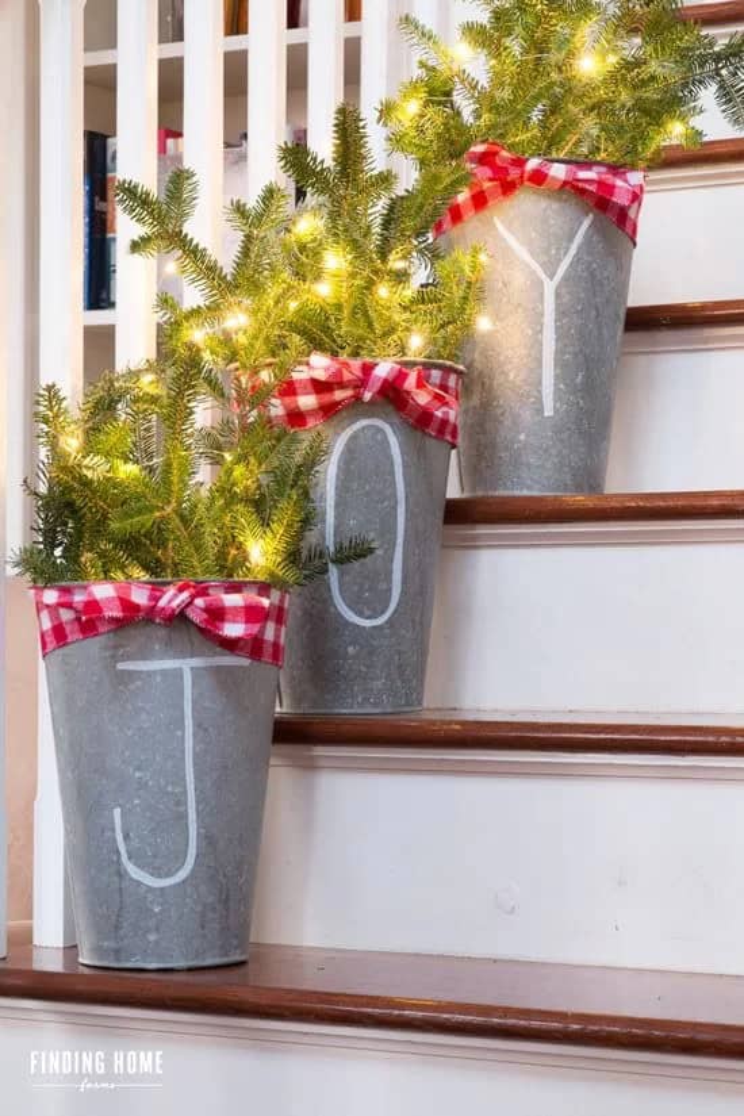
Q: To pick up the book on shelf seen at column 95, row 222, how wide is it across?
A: Around 0.1 feet
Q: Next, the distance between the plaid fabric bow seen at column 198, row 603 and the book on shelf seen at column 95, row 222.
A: Around 6.2 feet
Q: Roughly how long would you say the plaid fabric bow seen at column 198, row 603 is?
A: Around 0.7 feet
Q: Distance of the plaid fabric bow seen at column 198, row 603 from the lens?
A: Around 6.6 feet
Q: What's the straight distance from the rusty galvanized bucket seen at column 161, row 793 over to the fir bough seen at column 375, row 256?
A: Around 1.8 feet
